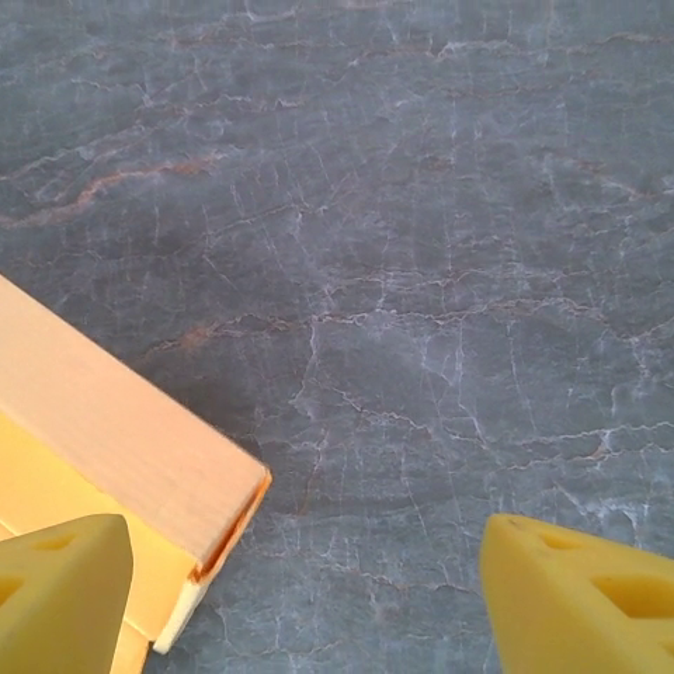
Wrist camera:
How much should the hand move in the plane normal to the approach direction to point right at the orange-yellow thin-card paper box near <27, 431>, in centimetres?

Left by 8.2 centimetres / down by 2.4 centimetres.

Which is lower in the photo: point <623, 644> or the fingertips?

Point <623, 644>.

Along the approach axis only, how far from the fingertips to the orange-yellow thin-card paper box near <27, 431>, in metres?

0.064 metres.

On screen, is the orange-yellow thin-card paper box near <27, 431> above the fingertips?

Yes.

